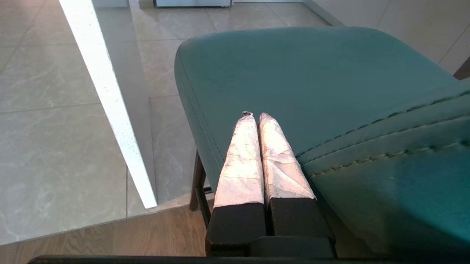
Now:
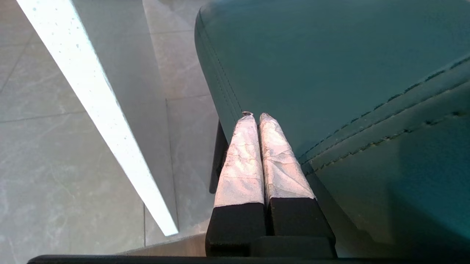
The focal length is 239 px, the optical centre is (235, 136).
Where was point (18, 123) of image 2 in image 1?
[9, 114]
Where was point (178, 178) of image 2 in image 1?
[158, 162]
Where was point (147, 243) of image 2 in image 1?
[129, 215]
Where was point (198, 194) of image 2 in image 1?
[176, 174]
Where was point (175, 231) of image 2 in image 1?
[155, 205]
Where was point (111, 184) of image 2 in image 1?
[97, 167]
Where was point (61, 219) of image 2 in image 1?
[49, 195]
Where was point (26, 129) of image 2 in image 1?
[16, 120]
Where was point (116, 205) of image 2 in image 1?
[101, 184]
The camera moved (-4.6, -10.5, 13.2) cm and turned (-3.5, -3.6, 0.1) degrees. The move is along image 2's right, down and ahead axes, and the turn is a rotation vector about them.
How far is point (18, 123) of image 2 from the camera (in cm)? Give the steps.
Same point in image 1: (9, 114)
Lens distortion: too large to triangulate
Depth by eye ~ 98.8 cm
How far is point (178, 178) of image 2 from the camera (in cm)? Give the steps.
Same point in image 1: (158, 162)
Lens distortion: small
Without the rotation = (158, 162) rotated by (3.5, 3.6, -0.1) degrees = (175, 147)
Disparity in y = 147 - 178 = -31 px
Pixels from centre = 147 - 136 = 11 px
Depth = (focal length * move down - pixels from centre * move ahead) / disparity = (239 * (-10.5) - 11 * 13.2) / (-31) = (-2509.5 - 145.2) / (-31) = -2654.7 / (-31) = 85.6 cm
